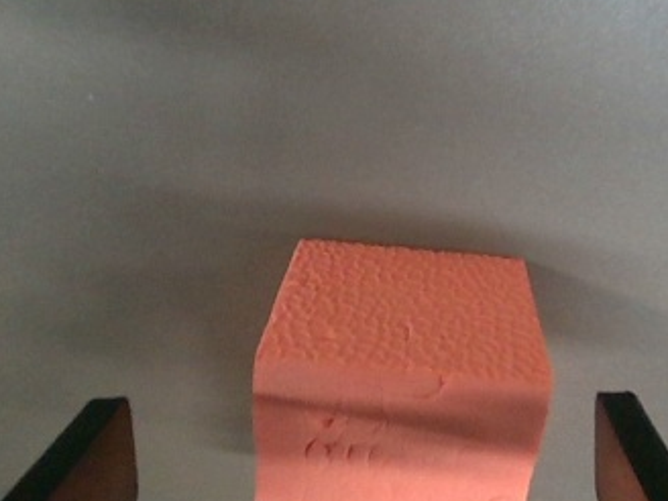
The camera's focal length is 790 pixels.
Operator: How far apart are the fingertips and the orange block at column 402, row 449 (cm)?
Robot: 1.5 centimetres
